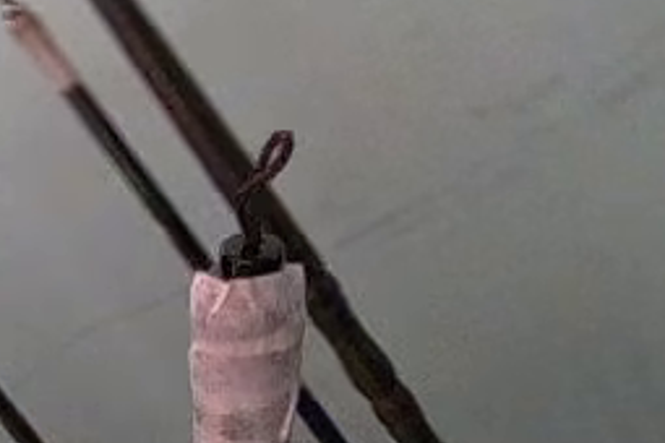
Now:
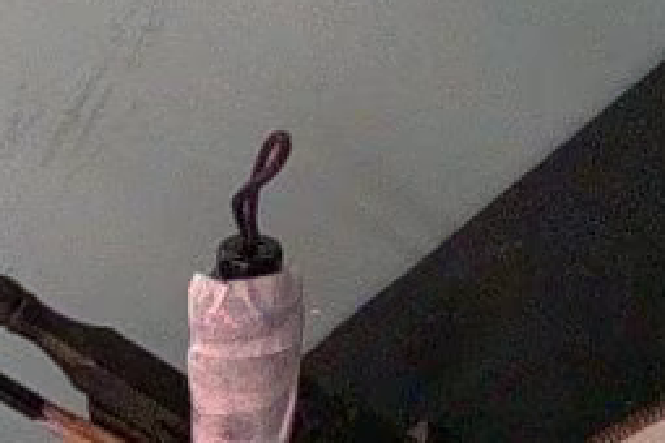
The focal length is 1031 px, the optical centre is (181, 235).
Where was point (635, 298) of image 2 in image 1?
out of view
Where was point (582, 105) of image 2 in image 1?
out of view
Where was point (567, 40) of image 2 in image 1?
out of view
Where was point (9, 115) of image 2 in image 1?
[331, 195]
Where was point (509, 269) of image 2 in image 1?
out of view
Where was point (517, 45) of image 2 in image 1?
out of view
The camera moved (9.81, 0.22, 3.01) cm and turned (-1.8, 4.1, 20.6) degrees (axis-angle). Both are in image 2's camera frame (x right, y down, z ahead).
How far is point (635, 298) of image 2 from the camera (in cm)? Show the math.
Same point in image 1: out of view, so can't triangulate
Depth by eye: about 30.8 cm
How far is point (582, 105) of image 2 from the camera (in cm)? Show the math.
Same point in image 1: out of view, so can't triangulate
Depth by eye: about 39.0 cm
